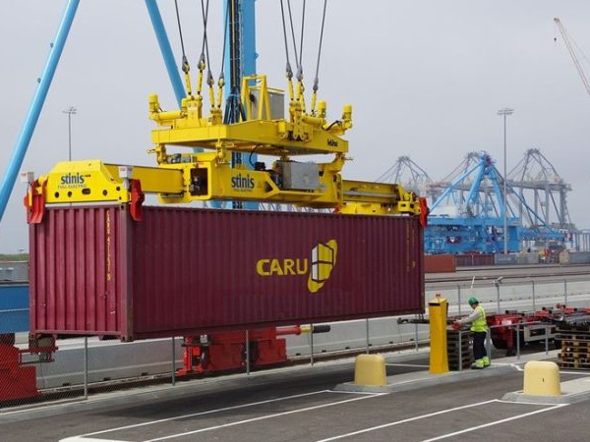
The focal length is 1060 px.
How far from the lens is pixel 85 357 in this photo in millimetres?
18728

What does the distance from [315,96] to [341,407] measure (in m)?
7.10

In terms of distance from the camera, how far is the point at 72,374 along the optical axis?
69.5ft

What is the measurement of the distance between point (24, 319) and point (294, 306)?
5006 mm

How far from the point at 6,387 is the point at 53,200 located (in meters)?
3.40

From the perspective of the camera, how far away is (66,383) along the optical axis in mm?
20952

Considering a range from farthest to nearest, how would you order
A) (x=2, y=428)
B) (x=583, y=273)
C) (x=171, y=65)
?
(x=583, y=273), (x=171, y=65), (x=2, y=428)

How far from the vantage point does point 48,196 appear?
18012mm

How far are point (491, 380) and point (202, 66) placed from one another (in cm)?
847

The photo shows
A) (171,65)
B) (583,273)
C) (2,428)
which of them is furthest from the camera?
(583,273)

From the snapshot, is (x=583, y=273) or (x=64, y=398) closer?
(x=64, y=398)

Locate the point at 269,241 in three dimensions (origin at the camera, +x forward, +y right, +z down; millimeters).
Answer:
(19644, -466, 375)

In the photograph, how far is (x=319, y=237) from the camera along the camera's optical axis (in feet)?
68.0

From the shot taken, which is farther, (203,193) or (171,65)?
(171,65)

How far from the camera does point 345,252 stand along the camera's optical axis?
70.4 ft

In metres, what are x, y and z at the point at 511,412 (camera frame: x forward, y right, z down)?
(16.68, 3.43, 3.03)

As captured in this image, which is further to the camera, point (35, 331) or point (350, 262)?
point (350, 262)

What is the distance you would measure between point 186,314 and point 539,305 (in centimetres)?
2475

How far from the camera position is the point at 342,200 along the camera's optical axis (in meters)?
22.3

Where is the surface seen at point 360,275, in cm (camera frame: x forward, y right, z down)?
(2185, 135, 113)

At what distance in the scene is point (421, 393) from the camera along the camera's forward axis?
763 inches

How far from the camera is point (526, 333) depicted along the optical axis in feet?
86.2

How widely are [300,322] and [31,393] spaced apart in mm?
5114
